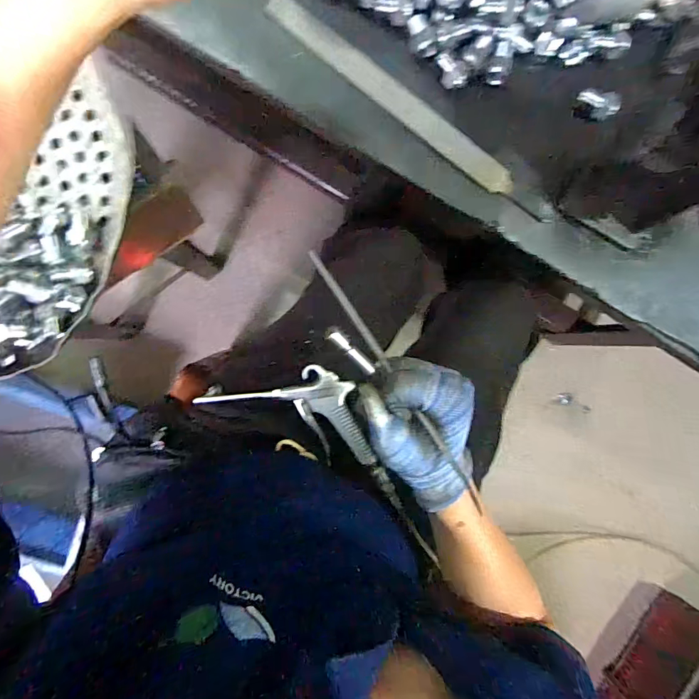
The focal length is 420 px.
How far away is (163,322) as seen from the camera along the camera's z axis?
0.899m

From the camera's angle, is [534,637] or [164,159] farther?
[164,159]

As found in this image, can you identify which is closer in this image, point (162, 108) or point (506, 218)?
point (506, 218)

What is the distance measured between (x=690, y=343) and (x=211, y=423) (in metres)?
0.502

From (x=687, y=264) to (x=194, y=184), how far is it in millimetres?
879

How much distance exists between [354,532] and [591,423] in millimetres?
909

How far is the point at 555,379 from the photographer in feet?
3.741

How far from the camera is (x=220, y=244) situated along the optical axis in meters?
0.928

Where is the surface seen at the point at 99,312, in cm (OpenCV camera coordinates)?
(-48.4, -7.1, 81.9)

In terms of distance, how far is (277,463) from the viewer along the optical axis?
18.08 inches

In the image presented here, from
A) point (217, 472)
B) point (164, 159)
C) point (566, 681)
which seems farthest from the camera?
point (164, 159)

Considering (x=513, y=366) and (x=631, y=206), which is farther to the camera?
(x=513, y=366)

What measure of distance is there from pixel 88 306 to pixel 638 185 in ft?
1.665

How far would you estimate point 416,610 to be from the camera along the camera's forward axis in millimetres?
383

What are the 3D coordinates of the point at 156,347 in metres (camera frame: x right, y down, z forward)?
(-0.405, -0.005, 0.890)

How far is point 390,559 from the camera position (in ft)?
1.335

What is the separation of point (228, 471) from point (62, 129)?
0.369 m

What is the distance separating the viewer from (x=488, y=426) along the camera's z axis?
498mm

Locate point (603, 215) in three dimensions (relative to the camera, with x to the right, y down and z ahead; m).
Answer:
(0.240, -0.127, 0.401)

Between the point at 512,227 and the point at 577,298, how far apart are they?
0.101 metres

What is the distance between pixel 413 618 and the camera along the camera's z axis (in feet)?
1.246

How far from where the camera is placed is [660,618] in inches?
40.51

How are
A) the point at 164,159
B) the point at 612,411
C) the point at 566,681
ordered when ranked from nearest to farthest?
the point at 566,681 → the point at 164,159 → the point at 612,411
